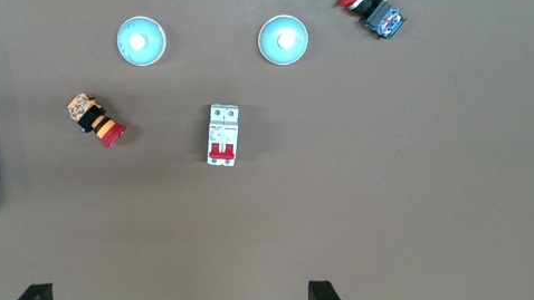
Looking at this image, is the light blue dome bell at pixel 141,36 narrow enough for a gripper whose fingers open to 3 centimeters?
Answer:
no
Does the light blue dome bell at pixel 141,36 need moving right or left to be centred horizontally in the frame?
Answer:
right
